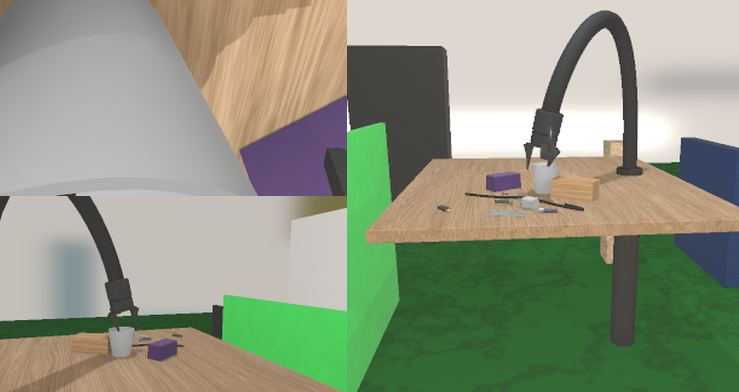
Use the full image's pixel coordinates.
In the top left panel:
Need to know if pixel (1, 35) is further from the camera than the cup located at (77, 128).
Yes.

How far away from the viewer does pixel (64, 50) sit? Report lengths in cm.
8.7 centimeters.

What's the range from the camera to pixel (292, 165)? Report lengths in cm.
17.6 centimeters.

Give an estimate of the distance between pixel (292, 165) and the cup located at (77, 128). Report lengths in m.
0.128 meters.

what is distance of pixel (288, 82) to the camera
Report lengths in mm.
169 millimeters.

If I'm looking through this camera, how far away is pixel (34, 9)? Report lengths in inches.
4.2 inches.

